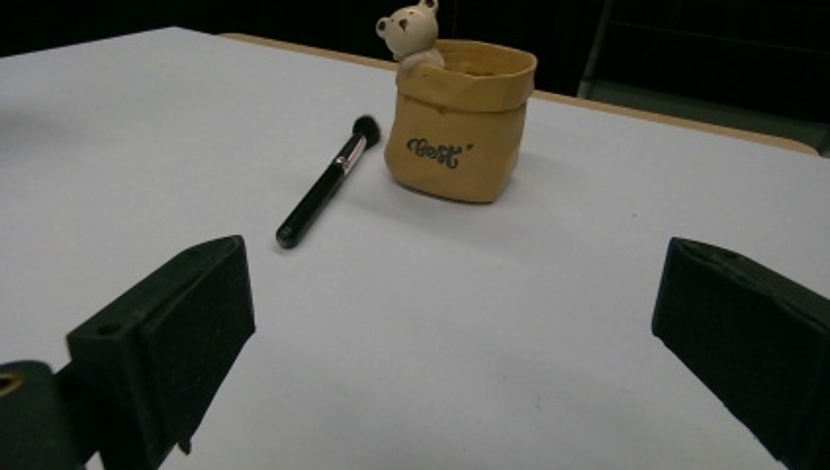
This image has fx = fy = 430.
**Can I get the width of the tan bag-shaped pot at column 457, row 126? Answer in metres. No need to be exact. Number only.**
0.07

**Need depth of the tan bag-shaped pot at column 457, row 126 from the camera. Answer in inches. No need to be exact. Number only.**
9

